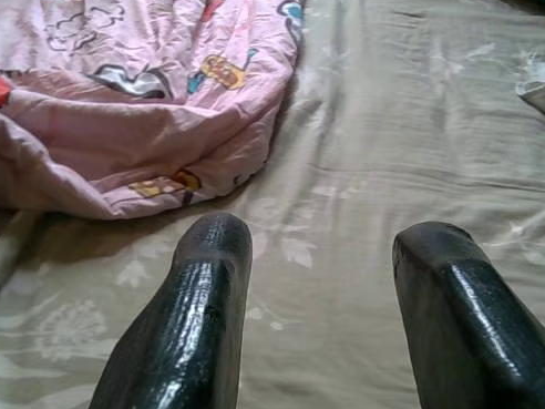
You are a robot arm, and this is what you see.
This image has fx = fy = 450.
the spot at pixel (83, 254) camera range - 454 millimetres.
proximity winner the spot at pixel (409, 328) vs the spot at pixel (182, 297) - The spot at pixel (182, 297).
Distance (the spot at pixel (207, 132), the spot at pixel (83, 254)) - 183 millimetres.
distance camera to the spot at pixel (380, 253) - 460 millimetres.
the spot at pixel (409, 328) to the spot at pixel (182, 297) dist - 52 millimetres.
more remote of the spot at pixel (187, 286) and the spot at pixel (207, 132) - The spot at pixel (207, 132).
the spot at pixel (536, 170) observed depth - 552 millimetres.
